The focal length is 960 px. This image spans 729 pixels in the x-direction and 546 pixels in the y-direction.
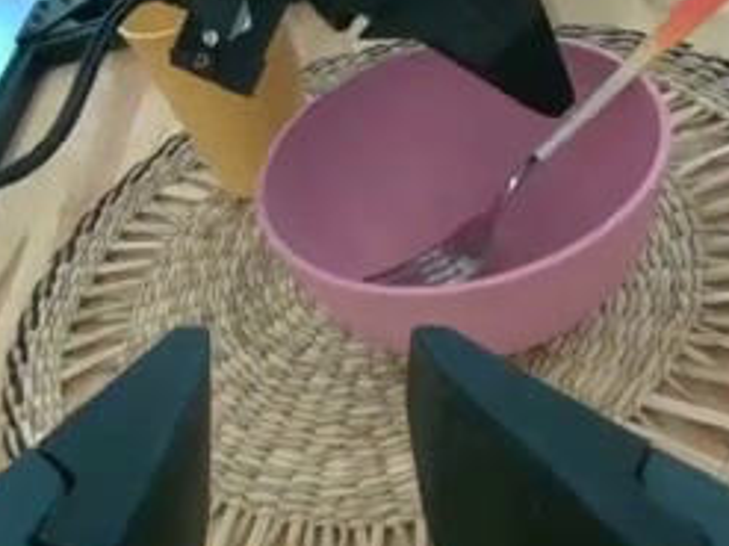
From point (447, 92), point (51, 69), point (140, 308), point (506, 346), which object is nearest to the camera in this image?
point (506, 346)

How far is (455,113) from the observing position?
42.2 cm

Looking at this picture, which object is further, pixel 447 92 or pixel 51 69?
pixel 51 69

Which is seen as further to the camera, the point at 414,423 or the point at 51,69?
the point at 51,69

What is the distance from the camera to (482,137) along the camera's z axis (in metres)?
0.421

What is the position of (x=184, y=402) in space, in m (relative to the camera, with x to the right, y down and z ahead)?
(-0.016, 0.011, 0.084)

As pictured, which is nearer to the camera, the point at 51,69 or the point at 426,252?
the point at 426,252

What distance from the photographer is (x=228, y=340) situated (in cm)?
42.9

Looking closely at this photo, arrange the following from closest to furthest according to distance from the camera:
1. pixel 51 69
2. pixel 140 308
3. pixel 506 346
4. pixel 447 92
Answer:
pixel 506 346
pixel 447 92
pixel 140 308
pixel 51 69

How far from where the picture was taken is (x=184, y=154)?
1.790 ft

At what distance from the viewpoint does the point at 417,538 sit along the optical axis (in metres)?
0.339

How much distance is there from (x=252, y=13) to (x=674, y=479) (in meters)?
0.282

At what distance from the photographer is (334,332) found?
16.41 inches

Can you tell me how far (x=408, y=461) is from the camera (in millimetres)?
361

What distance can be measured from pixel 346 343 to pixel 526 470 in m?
0.333

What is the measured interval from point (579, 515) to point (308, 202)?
342 millimetres

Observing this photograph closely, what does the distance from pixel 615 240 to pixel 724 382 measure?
0.072 m

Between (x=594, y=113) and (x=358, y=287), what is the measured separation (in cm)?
12.6

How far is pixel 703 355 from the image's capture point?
0.366 meters

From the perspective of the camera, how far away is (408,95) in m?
0.421

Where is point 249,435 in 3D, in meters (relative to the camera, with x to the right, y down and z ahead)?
(-0.048, 0.065, 0.389)

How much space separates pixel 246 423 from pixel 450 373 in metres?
0.309

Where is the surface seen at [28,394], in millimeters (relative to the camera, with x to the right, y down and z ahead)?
(-159, 58, 439)
